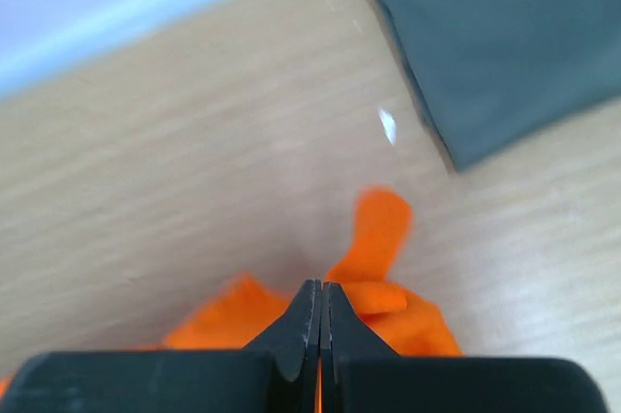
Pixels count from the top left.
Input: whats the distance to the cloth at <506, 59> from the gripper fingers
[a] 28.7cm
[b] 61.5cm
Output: [a] 28.7cm
